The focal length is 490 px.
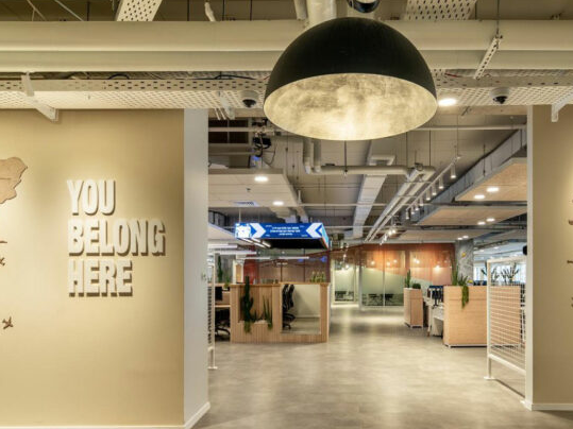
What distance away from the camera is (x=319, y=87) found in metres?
1.76

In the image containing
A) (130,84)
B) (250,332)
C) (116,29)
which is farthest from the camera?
(250,332)

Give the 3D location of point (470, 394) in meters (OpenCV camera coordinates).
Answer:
(2.23, 2.18, 5.78)

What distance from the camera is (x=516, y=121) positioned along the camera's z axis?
731 cm

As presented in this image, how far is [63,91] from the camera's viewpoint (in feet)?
14.4

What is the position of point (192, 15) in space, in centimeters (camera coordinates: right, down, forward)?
(-82, -177, 449)

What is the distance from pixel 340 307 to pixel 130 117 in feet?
59.0

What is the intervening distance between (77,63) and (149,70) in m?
0.52

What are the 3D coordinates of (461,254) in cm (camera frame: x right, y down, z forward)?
(759, 172, 2072)

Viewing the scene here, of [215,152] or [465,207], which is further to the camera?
[465,207]

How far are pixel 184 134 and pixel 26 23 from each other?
1776 millimetres

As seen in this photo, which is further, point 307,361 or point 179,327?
point 307,361

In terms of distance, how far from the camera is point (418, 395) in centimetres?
578

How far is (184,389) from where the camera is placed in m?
4.80

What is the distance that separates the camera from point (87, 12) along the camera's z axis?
14.3ft

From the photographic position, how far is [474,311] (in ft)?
31.0

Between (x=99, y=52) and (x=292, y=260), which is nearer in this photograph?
(x=99, y=52)

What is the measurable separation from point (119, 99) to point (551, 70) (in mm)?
3835

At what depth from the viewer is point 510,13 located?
415 cm

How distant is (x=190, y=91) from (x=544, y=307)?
4173mm

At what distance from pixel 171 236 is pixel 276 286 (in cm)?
590

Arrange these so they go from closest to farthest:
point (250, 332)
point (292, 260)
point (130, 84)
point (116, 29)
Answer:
point (116, 29)
point (130, 84)
point (250, 332)
point (292, 260)

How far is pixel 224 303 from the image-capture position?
460 inches
